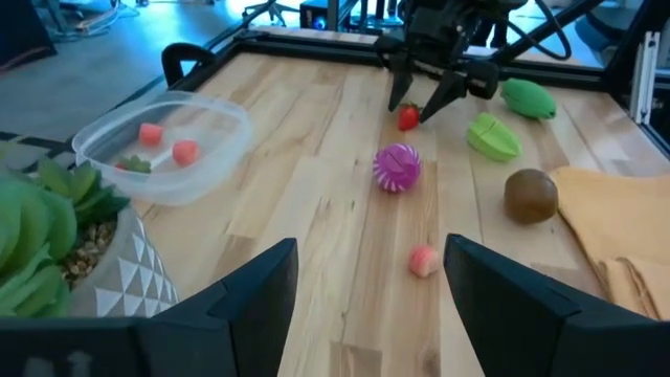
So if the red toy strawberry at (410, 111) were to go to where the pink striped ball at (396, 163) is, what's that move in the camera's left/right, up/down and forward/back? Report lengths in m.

Left: 0.042 m; down: 0.086 m; back: 0.120 m.

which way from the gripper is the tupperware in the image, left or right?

Left.

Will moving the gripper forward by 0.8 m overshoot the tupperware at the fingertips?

Yes.

